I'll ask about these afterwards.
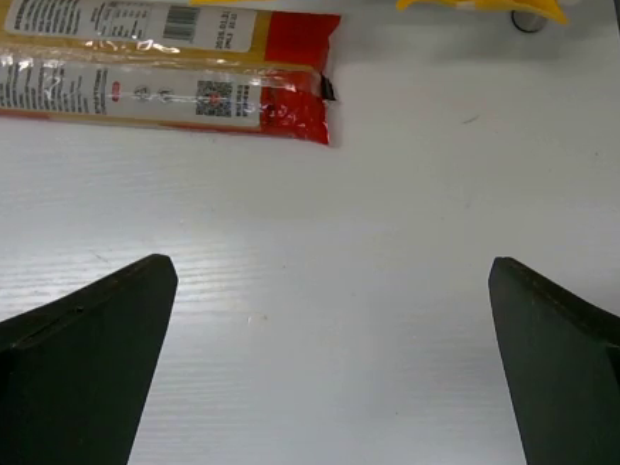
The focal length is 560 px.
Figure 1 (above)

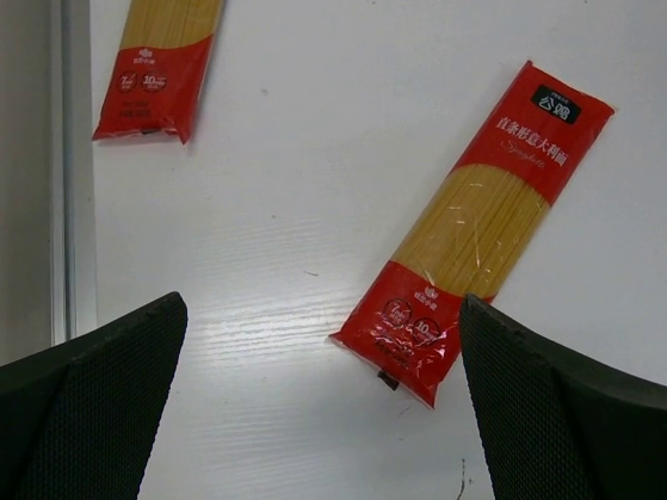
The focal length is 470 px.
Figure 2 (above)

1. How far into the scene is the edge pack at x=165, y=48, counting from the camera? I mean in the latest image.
15.5 in.
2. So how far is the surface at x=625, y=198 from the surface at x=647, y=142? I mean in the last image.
2.3 in.
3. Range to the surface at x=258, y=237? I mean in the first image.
14.6 in.
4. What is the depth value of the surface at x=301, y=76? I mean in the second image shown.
16.4 in.
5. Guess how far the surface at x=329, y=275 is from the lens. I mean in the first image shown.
14.3 in.
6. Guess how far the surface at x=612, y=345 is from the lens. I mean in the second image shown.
14.3 in.
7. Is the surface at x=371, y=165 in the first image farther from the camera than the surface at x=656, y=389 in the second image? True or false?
True.
